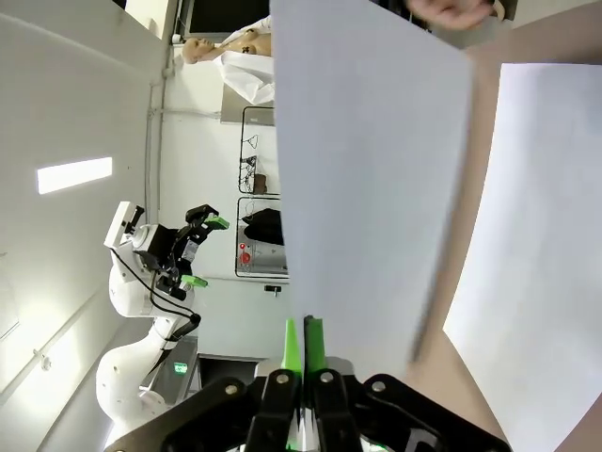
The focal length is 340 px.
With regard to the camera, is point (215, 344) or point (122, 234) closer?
point (122, 234)

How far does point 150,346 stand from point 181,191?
3.912 m

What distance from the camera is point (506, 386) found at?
9.30 inches

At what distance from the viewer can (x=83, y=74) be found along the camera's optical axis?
2.126m

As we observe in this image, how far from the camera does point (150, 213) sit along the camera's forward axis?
4.093 meters

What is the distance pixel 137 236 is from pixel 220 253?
167.33 inches

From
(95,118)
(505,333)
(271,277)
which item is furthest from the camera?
(271,277)

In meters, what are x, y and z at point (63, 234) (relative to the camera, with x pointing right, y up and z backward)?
(-1.872, 0.016, -2.198)

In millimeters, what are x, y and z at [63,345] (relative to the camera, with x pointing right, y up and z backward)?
(-1909, -862, -2137)

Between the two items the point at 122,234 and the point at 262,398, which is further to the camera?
the point at 122,234

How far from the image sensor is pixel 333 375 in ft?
0.328

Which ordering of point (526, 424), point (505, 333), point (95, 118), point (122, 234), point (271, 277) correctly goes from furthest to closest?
point (271, 277) > point (95, 118) > point (122, 234) > point (505, 333) > point (526, 424)

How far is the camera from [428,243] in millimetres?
179

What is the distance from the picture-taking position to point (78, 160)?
7.660 ft

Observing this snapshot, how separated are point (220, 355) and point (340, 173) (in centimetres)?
536.3

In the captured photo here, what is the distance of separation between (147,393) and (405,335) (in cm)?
84.2

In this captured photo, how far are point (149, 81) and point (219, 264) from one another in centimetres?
264.3

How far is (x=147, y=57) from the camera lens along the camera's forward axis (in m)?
3.268

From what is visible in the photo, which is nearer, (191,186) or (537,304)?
(537,304)

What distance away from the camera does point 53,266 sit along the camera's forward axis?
2.065m

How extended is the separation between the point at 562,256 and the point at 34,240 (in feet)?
8.541

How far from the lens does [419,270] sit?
0.182 m

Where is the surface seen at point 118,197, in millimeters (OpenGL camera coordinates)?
(-1928, 416, -3194)
